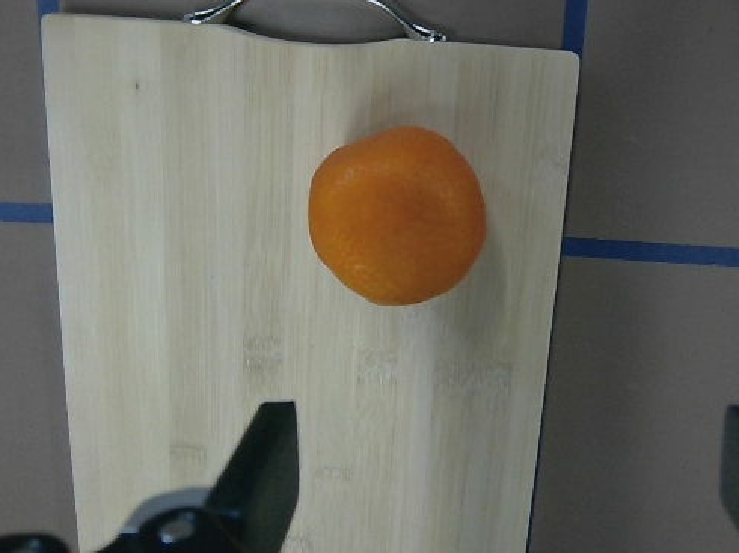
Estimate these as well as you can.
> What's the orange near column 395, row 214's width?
0.06 m.
